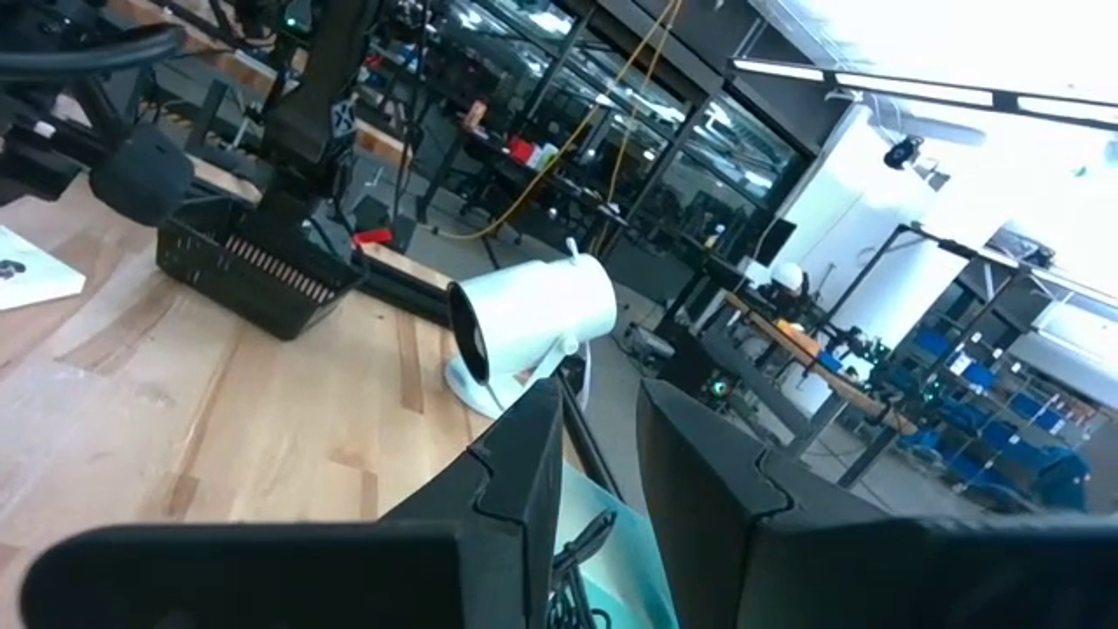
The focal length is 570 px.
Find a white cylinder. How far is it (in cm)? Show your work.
Location: (533, 304)
Edge pixels: (456, 336), (614, 292)
Apparent span = √((614 - 456)² + (336 - 292)²) = 164 px
Real span ≈ 17.2 cm
Depth = focal length × real span / apparent span = 570 × 17.2 / 164 = 59.8 cm
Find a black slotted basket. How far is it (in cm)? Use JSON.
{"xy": [250, 264], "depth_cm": 47.0}
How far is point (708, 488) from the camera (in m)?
0.073
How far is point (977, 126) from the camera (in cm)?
384.8
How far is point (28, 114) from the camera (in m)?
0.258
